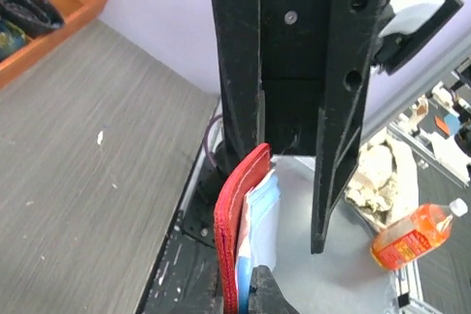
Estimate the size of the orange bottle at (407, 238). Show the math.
Physical size ≈ 20.5 cm
Edges: (376, 259), (465, 203)
Size in the image = √((465 − 376)² + (259 − 203)²) = 105 px
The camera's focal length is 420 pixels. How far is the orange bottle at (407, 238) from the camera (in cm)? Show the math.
Depth = focal length × physical size / size in the image = 420 × 20.5 / 105 = 82.0 cm
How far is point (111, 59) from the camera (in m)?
0.761
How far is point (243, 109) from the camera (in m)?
0.199
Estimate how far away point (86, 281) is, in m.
0.512
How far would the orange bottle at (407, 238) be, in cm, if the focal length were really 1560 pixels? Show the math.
Depth = focal length × physical size / size in the image = 1560 × 20.5 / 105 = 304.6 cm
